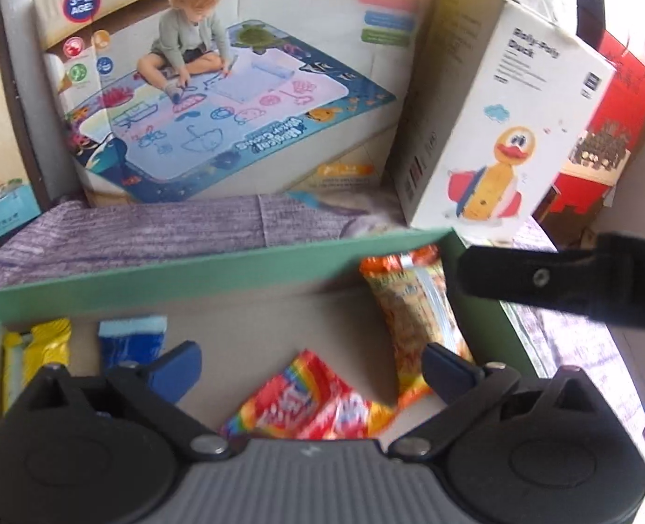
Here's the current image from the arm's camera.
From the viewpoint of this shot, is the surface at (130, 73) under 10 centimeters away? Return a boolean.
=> False
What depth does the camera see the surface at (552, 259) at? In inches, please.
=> 3.4 inches from the camera.
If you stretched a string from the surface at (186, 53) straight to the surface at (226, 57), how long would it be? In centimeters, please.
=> About 3.1 centimeters apart.
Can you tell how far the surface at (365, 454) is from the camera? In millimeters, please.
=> I'd say 58 millimeters.
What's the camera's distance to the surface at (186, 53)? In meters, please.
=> Its depth is about 0.209 meters.
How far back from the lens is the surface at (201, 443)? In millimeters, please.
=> Approximately 59 millimeters.
